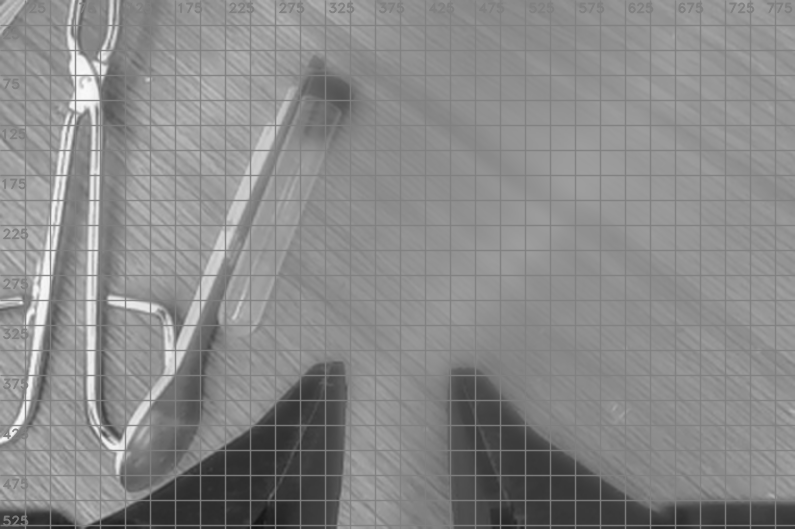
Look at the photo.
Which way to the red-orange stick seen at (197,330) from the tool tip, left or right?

Left

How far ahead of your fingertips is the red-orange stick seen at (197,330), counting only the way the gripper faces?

About 63 millimeters

